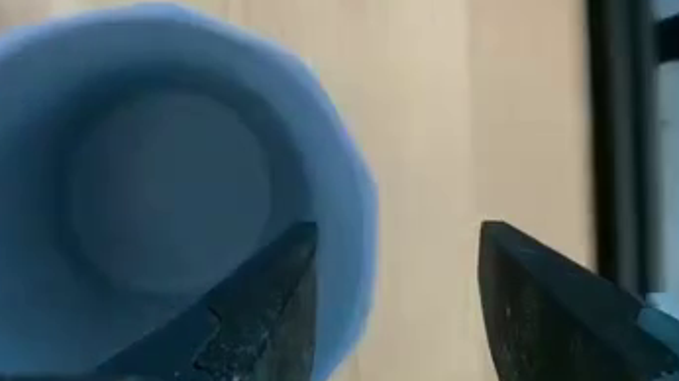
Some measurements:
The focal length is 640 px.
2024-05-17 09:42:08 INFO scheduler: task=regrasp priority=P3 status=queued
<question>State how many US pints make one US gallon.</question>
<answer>8 pints</answer>
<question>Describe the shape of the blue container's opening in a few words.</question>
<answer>Round, like a circle</answer>
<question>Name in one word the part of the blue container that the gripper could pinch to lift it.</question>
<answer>Rim</answer>
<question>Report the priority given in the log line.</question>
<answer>P3</answer>
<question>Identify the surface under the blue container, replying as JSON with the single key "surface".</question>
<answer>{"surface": "light wood-look surface"}</answer>
<question>Is the lavender-blue mug near (128, 199) beyond where the jaws end up after a 6 cm advance along their pointing direction? Reply YES or NO.</question>
<answer>YES</answer>
<question>sideways move needed to align with the lavender-blue mug near (128, 199)? Report lengths in cm. Positive means left.</question>
<answer>+7.8</answer>
